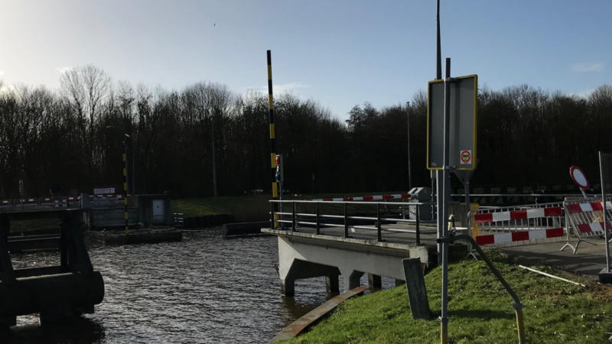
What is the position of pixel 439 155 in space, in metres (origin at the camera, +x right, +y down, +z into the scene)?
(1.28, -0.16, 5.75)

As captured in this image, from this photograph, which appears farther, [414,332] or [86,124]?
[86,124]

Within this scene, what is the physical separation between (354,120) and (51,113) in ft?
116

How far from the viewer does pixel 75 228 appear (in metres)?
16.4

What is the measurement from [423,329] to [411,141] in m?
61.7

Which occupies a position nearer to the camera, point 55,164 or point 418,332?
point 418,332

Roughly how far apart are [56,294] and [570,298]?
38.5 feet

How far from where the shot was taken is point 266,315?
1460cm

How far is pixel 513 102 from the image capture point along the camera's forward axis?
66438mm

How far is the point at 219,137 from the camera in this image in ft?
224

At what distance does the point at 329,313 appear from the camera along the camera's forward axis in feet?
34.9

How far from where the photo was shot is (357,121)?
74.7 m

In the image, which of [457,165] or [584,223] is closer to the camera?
[457,165]

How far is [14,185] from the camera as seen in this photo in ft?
178

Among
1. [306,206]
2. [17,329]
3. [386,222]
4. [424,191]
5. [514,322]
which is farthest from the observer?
[306,206]

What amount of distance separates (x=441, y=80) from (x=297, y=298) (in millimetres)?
11735

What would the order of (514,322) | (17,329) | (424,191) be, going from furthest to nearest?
(424,191)
(17,329)
(514,322)

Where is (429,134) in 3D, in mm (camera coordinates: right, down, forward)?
(1202, -361, 5824)

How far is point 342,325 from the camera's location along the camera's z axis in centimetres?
894

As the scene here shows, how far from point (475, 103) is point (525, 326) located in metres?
2.87

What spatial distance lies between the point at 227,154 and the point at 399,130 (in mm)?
19925

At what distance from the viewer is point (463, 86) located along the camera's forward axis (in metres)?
5.52

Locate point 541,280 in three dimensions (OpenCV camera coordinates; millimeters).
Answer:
(3401, 1565, 8656)
